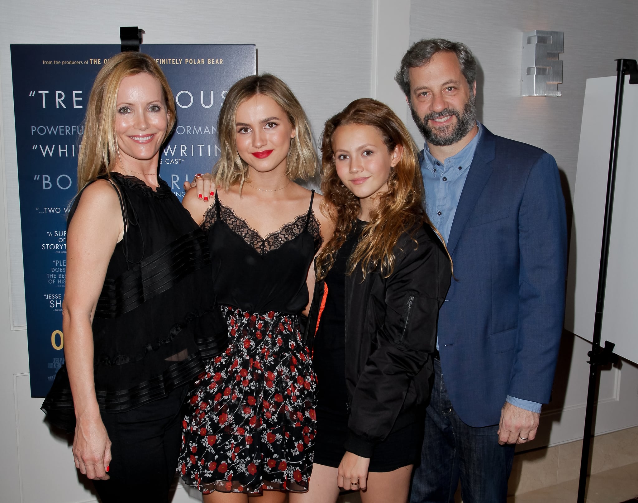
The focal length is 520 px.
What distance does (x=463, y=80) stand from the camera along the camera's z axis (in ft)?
6.49

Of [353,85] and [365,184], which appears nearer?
[365,184]

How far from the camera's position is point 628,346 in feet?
8.47

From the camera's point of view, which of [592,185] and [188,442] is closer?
[188,442]

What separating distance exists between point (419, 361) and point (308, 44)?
5.86 feet

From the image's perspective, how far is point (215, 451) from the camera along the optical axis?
1.75 meters

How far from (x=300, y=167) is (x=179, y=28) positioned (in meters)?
0.99

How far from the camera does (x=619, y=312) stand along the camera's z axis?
8.64 ft

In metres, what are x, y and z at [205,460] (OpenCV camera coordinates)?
(-0.38, 0.70, 1.74)

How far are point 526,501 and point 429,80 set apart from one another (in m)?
2.68

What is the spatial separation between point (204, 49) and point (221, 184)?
0.63 metres

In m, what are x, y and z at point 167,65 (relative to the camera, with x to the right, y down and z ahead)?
(-0.65, -0.79, 2.21)

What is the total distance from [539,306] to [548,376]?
243 millimetres

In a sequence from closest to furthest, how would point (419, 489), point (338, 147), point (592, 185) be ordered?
point (338, 147) < point (419, 489) < point (592, 185)

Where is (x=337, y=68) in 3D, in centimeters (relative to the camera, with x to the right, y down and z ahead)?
(10, -96, 273)

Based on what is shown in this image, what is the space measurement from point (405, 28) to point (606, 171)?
129 centimetres

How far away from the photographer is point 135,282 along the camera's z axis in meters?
1.61

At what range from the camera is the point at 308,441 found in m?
1.84

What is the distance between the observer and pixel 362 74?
9.10ft

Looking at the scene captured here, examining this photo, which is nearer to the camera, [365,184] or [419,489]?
[365,184]

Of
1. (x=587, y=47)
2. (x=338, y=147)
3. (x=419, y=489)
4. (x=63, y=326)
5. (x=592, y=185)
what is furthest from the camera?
(x=587, y=47)

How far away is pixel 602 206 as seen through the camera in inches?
106

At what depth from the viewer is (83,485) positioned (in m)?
2.64
